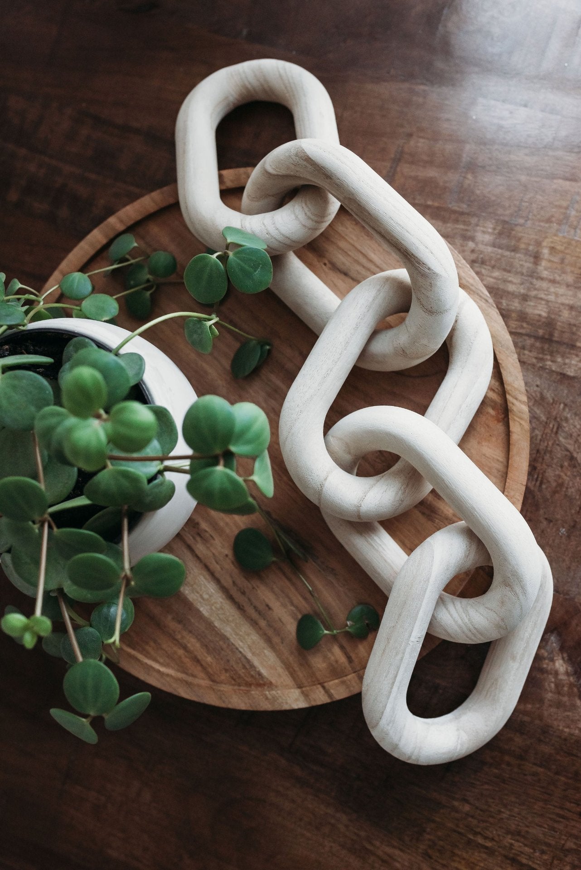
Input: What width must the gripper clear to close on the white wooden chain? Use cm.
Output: 12.0 cm
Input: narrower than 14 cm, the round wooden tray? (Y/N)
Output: N
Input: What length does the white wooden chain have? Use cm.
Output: 39.5 cm
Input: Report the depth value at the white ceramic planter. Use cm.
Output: 43.3 cm
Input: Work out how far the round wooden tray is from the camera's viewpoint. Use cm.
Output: 51.2 cm
